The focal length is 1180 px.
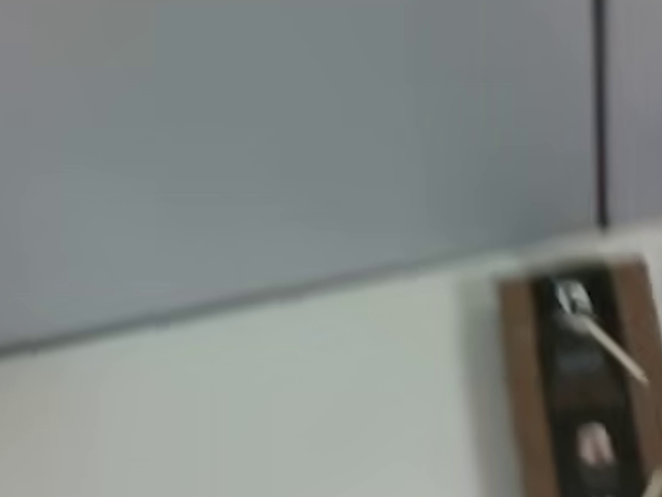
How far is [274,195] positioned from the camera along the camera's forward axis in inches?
18.89

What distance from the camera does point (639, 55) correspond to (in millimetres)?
417

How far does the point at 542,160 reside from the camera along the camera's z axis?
1.588 ft

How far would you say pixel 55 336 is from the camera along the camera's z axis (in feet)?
1.95

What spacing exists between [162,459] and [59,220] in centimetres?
14.9

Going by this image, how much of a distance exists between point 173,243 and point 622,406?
0.658 feet

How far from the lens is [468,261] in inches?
22.56

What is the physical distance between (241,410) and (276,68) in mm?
225

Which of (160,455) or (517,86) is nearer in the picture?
(517,86)

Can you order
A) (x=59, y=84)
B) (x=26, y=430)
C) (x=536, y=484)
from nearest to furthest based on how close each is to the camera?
1. (x=59, y=84)
2. (x=536, y=484)
3. (x=26, y=430)

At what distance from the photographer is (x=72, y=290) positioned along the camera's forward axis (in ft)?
1.78

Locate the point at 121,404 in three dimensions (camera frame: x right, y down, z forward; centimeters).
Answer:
(-10.4, 7.7, 58.4)

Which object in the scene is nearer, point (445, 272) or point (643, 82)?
point (643, 82)

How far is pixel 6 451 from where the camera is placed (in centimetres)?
58.8

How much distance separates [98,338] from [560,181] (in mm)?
249

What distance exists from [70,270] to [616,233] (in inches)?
10.01

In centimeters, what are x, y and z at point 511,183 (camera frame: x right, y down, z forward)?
(7.6, -2.7, 49.9)

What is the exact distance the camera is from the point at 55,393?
59.4 cm

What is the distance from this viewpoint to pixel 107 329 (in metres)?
0.59

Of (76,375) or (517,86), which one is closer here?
(517,86)

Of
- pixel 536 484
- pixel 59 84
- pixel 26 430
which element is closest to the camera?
pixel 59 84

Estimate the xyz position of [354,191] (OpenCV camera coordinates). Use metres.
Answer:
(0.010, -0.024, 0.487)

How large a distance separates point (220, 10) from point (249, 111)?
0.06 metres
